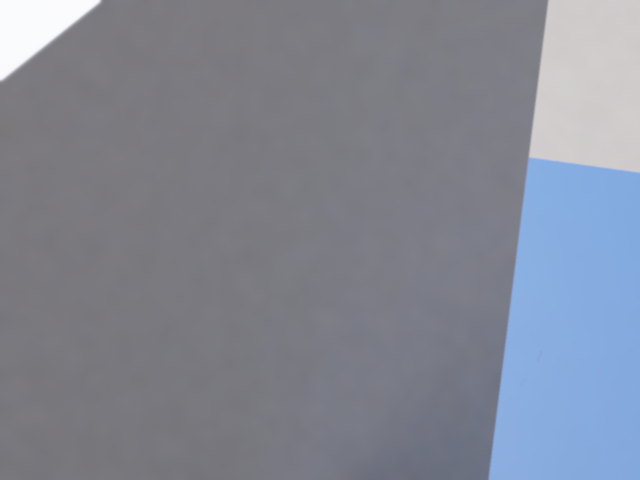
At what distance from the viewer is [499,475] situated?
0.960 meters

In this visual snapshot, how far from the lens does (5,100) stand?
434 millimetres

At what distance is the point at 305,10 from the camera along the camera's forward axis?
51.0 centimetres

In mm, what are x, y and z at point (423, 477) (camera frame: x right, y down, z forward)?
(33, 76, 747)

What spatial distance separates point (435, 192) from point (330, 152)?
0.238 ft

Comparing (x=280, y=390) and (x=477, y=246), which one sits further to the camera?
(x=477, y=246)

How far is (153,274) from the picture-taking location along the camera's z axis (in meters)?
0.520

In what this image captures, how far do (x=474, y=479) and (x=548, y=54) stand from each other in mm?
1484

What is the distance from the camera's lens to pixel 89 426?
1.758 ft

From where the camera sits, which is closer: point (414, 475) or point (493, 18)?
point (493, 18)

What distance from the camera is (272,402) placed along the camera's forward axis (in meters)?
0.614

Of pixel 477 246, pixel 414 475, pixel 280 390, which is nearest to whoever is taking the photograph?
pixel 280 390

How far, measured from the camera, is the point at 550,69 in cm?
223.2

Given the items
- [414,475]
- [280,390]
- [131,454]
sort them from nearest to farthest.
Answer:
[131,454], [280,390], [414,475]

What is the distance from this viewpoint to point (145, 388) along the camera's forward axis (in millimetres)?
549

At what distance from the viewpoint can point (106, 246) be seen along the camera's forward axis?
496 mm

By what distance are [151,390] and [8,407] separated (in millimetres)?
58

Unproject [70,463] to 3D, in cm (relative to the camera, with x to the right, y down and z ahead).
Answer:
(-5.7, 5.1, 53.8)

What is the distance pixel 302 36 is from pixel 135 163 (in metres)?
0.054

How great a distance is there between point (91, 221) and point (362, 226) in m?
0.128

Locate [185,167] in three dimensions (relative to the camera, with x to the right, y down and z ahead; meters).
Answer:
(-0.029, -0.016, 0.505)

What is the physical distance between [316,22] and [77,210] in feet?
0.248

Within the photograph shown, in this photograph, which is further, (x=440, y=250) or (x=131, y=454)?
(x=440, y=250)
